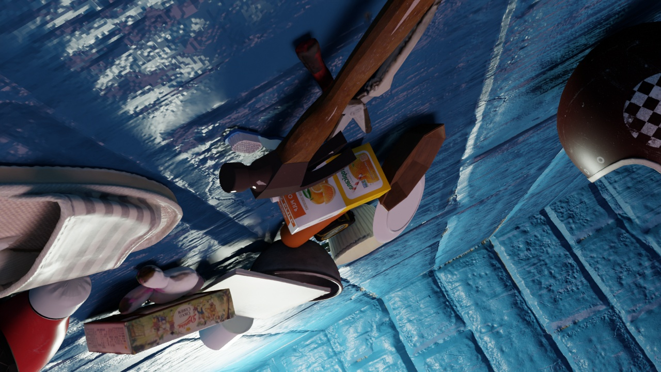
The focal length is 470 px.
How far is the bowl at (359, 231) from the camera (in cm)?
78.1
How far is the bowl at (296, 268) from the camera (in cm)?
71.8
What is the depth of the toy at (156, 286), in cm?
60.0
